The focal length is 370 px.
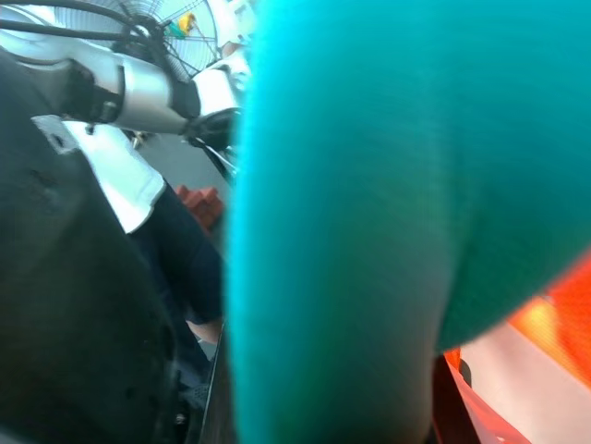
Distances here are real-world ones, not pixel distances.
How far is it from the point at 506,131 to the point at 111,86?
31.3 cm

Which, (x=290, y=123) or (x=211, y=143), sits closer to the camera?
(x=290, y=123)

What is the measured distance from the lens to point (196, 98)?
33.8 centimetres

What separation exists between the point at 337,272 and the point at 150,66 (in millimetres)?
333

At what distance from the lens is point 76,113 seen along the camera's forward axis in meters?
0.283

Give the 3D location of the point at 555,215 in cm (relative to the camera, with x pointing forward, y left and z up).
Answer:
(5.3, -3.9, 0.1)

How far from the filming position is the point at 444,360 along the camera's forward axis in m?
0.066

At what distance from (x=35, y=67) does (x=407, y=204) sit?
295 mm

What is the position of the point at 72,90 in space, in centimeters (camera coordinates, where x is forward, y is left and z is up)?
(27.1, 16.4, 9.9)

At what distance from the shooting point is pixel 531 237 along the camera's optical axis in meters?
0.055

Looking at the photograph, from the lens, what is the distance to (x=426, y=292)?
2.19 inches

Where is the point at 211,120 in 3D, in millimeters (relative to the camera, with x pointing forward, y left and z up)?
(345, 75, 95)

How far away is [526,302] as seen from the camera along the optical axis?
0.200 ft

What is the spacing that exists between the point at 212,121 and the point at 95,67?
0.105m

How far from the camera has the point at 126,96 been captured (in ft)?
0.994

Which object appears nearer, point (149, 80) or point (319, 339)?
point (319, 339)

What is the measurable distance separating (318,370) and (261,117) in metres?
0.038

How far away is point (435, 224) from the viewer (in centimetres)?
5.3

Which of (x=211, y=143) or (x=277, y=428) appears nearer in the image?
(x=277, y=428)

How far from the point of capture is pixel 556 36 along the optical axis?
47mm

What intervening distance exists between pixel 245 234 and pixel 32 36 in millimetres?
293
